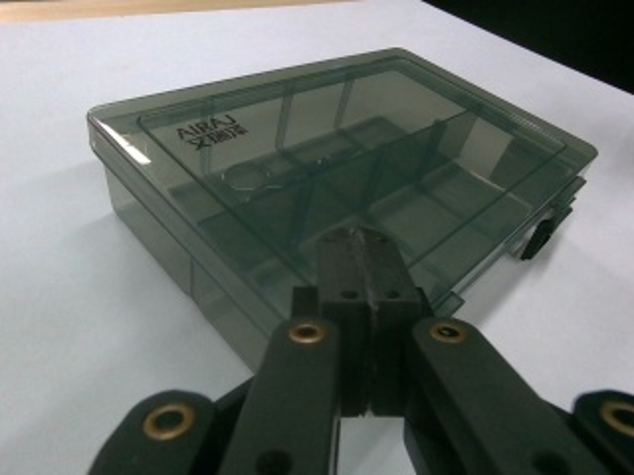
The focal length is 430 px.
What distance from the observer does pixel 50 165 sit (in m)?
0.198

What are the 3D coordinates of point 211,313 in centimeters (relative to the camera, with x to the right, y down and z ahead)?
(-3.7, 2.7, 15.1)

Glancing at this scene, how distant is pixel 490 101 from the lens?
0.241 m

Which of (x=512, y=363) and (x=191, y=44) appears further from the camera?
(x=191, y=44)

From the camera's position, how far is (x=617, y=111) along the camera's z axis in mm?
411

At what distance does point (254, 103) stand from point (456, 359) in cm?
17.5

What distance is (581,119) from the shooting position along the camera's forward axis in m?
0.380

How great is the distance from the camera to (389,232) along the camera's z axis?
21.0 centimetres

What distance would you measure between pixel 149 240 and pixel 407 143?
0.411ft

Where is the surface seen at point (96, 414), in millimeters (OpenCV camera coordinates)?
(-66, 53, 126)

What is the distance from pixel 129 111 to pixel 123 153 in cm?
2.6

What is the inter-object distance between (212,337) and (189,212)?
1.86 inches

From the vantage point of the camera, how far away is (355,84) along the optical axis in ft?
0.844

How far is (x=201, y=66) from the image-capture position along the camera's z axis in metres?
0.301

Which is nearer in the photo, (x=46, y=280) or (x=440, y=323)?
(x=440, y=323)

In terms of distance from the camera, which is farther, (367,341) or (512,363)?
(512,363)

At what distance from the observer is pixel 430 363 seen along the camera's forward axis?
0.063 meters

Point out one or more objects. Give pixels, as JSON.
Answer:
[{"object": "box", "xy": [325, 169]}]
